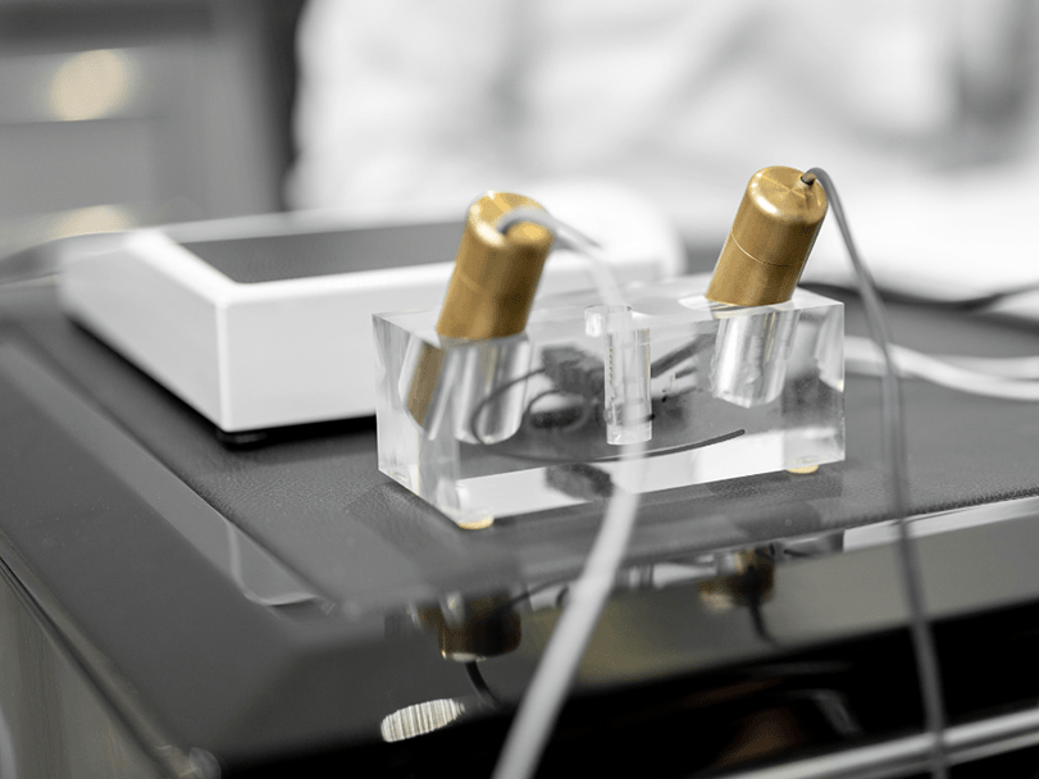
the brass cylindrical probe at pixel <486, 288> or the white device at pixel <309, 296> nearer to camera The brass cylindrical probe.
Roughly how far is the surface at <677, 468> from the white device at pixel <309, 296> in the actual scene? About 133 millimetres.
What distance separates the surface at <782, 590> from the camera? About 497 millimetres.
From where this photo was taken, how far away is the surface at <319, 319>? About 589 millimetres.
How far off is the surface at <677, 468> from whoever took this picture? About 547 millimetres.
